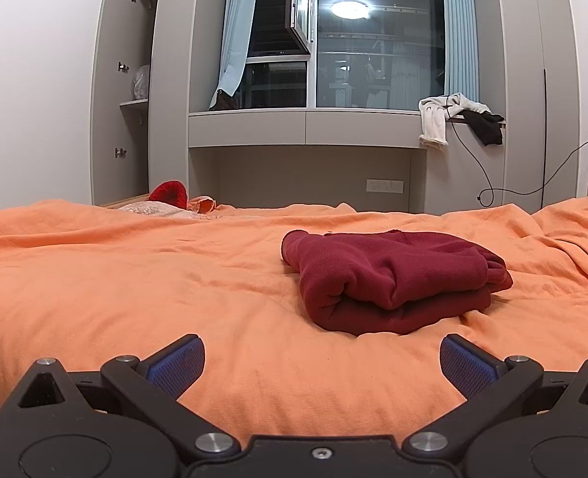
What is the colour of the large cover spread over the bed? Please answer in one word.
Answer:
Orange
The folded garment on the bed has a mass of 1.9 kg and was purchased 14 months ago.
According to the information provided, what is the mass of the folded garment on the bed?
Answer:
1.9 kg
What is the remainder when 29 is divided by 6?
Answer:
The remainder when 29 is divided by 6 is 5.
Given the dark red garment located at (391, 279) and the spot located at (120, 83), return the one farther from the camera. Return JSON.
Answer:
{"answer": "spot located at (120, 83)"}
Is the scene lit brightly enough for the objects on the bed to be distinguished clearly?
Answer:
Yes, the room is well lit and the objects on the bed are clearly visible.
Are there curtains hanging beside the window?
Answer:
Yes, there are.
